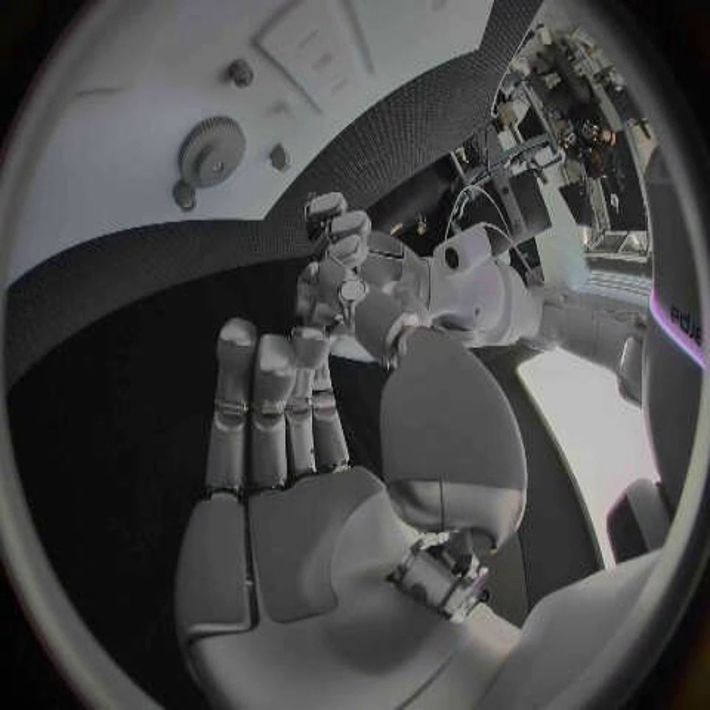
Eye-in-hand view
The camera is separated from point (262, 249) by 395 millimetres.
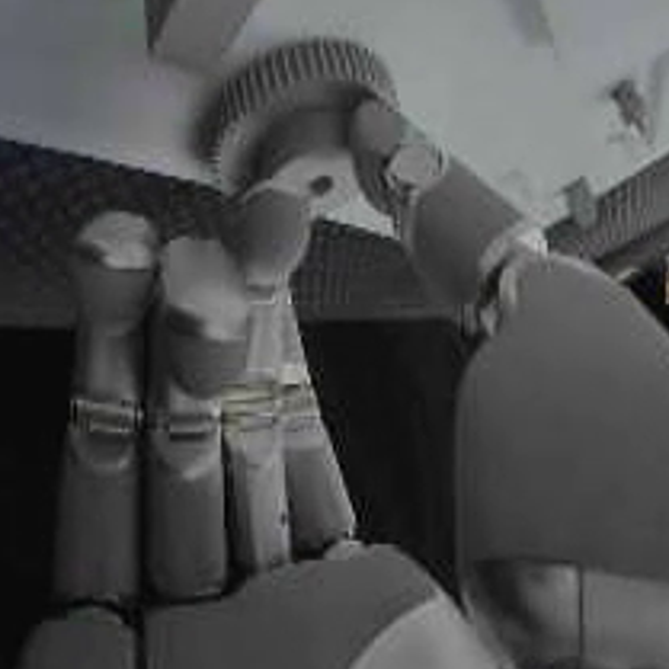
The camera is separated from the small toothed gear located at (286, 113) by 109 millimetres.
